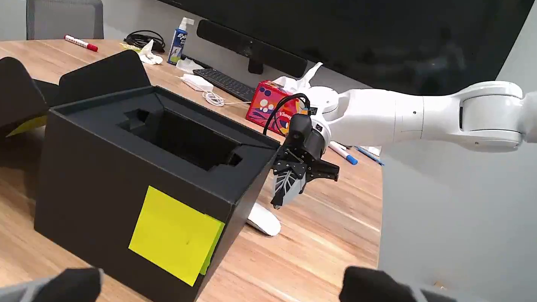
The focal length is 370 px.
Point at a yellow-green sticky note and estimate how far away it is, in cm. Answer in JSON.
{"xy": [176, 239], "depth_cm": 34.9}
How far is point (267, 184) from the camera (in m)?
0.764
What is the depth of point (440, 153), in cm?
140.5
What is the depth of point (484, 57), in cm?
113.9
